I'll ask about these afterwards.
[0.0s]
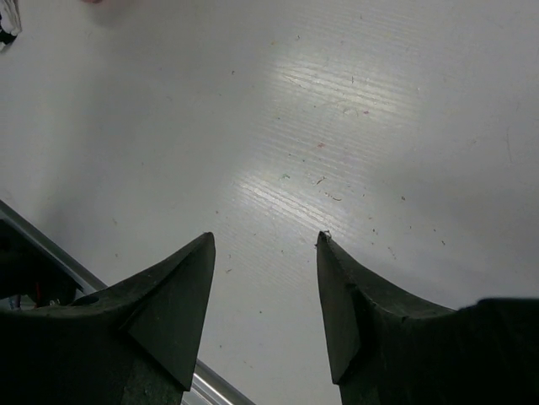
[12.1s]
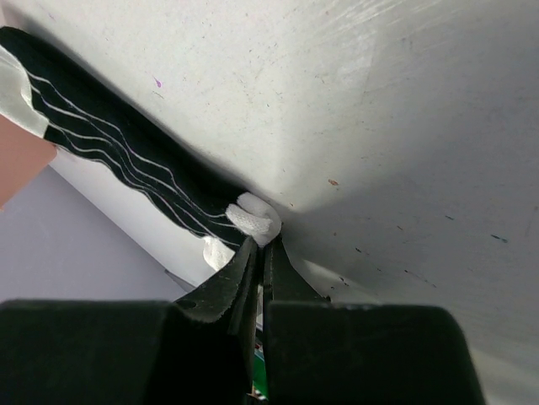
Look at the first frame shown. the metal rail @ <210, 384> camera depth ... 13 inches
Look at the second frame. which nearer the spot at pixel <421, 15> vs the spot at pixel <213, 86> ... the spot at pixel <421, 15>
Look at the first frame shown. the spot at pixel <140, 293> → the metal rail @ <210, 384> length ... 12 inches
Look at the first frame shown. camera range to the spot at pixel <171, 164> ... 13 inches
